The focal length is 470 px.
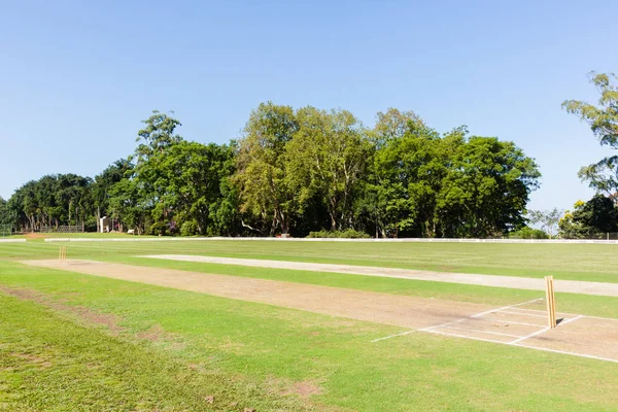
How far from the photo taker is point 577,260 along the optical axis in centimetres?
2502

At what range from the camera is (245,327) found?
907 cm

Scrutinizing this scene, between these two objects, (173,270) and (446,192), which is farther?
(446,192)

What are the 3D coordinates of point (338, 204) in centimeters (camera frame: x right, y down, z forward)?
(447, -24, 7162)

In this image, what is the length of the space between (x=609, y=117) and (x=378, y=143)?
29.8 metres

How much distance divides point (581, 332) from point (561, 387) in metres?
3.40

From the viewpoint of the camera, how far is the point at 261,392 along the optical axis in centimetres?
555

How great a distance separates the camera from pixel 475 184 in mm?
59219

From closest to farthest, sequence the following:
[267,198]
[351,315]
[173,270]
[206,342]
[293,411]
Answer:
[293,411] < [206,342] < [351,315] < [173,270] < [267,198]

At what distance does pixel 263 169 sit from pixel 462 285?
54532 millimetres

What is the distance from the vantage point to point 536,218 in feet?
229

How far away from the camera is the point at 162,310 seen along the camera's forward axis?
1087 centimetres

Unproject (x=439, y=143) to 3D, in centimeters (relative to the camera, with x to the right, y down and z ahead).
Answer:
(1793, -857, 6469)

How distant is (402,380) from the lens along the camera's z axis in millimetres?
5906

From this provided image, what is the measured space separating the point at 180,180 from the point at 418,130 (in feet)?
130

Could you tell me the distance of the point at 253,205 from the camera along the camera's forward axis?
69188mm

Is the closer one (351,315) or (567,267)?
(351,315)

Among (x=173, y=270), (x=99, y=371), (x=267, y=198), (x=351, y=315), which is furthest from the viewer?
(x=267, y=198)

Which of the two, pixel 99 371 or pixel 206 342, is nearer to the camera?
pixel 99 371

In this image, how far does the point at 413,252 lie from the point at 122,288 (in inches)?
882

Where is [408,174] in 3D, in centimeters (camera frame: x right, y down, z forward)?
(1370, -433, 6481)

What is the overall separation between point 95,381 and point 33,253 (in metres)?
33.2

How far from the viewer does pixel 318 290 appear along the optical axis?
45.5ft
